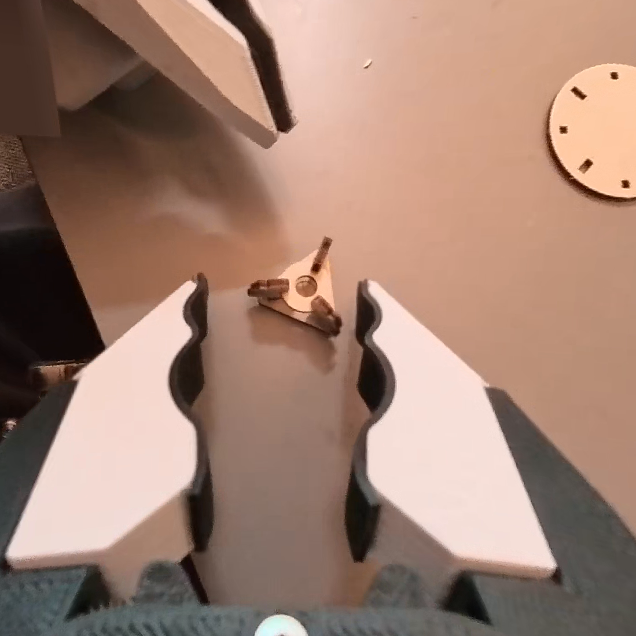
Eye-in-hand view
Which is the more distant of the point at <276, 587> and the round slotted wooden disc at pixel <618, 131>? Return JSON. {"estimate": "round slotted wooden disc at pixel <618, 131>"}
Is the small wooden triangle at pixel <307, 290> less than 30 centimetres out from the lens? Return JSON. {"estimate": true}
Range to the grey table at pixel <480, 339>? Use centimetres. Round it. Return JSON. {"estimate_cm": 17}
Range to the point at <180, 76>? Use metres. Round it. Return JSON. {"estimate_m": 0.12}
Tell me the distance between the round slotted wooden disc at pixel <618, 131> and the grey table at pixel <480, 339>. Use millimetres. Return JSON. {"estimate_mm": 96}
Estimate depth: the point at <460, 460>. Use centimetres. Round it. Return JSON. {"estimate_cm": 8}
